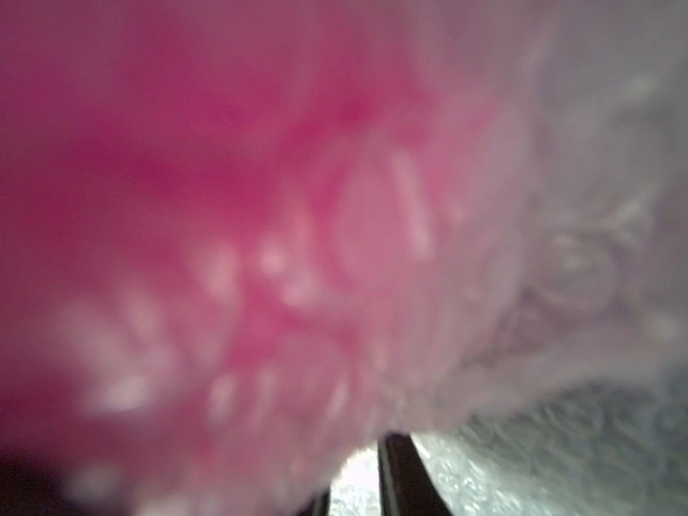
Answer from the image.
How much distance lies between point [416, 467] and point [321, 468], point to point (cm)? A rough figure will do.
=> 2 centimeters.
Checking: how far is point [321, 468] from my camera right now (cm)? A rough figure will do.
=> 7 centimeters.
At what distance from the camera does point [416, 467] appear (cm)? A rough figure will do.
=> 7 centimeters.
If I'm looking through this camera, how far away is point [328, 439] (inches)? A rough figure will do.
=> 3 inches.
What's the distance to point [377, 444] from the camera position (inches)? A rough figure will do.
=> 3 inches.
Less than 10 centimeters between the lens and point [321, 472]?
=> Yes.
